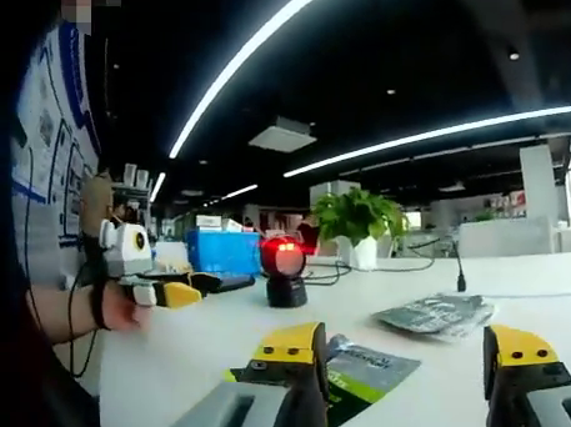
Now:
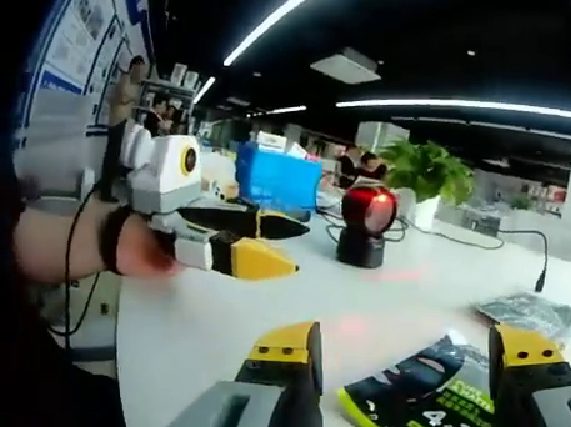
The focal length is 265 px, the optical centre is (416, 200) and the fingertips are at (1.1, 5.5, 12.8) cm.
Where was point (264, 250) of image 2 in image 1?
[186, 288]
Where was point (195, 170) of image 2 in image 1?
[145, 248]
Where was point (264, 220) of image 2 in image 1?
[193, 277]
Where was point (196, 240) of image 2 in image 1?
[145, 285]
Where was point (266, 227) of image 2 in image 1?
[196, 282]
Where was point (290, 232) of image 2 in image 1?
[213, 285]
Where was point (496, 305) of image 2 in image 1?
[396, 310]
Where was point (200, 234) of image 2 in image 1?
[147, 282]
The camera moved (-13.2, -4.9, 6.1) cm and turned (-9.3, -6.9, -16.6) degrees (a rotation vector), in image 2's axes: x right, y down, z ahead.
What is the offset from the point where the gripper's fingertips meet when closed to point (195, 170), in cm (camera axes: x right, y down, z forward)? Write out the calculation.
Same point in image 1: (145, 248)
Lens distortion: too large to triangulate
Estimated depth: about 17.6 cm
Right of the camera: about -20.0 cm
Down from the camera: about -2.7 cm
Offset = (right, down, depth) - fingertips = (-20.0, -2.7, 17.6) - (1.1, 5.5, 12.8) = (-21.1, -8.2, 4.8) cm
Between the fingers? no
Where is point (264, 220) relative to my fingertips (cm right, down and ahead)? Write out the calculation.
Same point in image 1: (193, 277)
Lens distortion: large, but it has little effect on this depth
With the camera's turn undone = (193, 277) rotated by (9.3, 6.9, 16.6) degrees = (240, 173)
Parallax in y = 173 - 220 = -47 px
Pixels from centre = 173 - 200 = -27 px
Depth = (focal length * move down - pixels from centre * move ahead) / parallax = (265 * (-4.9) - (-27) * 6.1) / (-47) = (-1298.5 - (-164.7)) / (-47) = -1133.8 / (-47) = 24.1 cm
Right of the camera: about -15.8 cm
Down from the camera: about 2.1 cm
Offset = (right, down, depth) - fingertips = (-15.8, 2.1, 24.1) - (1.1, 5.5, 12.8) = (-16.9, -3.4, 11.3) cm
Between the fingers? no
